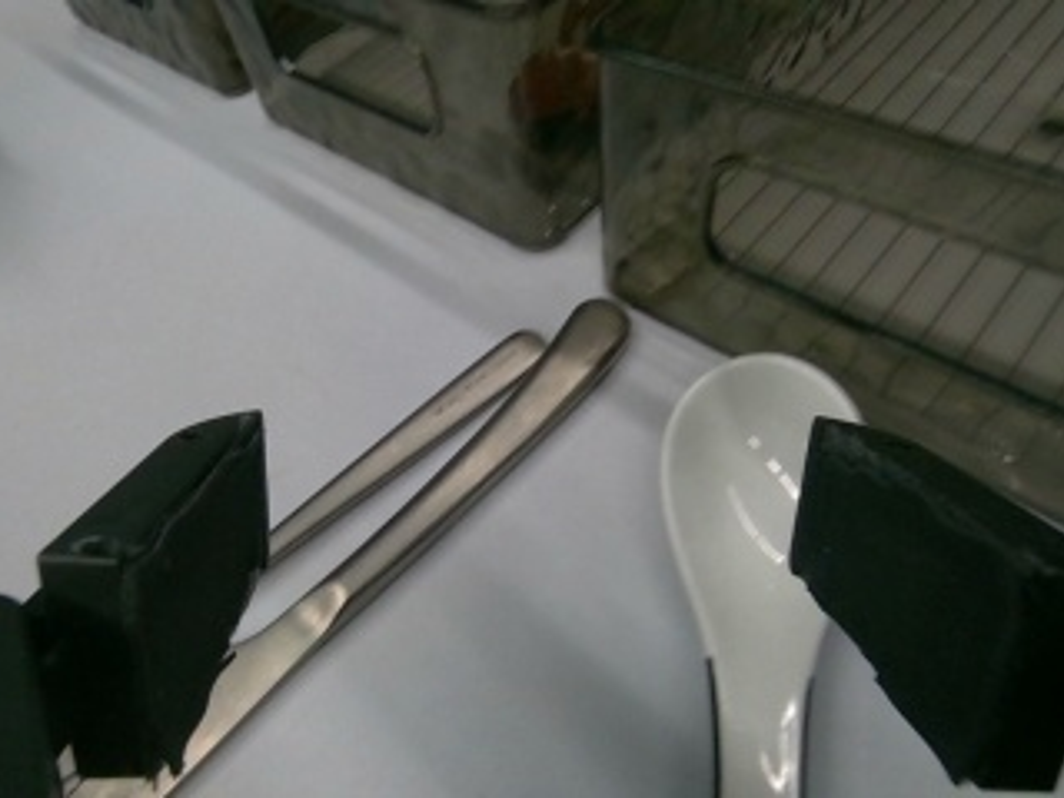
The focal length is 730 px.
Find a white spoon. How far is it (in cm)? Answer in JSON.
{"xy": [739, 423], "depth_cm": 16.2}
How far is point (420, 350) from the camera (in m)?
0.210
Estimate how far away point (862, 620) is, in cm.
8.2
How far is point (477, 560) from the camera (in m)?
0.170
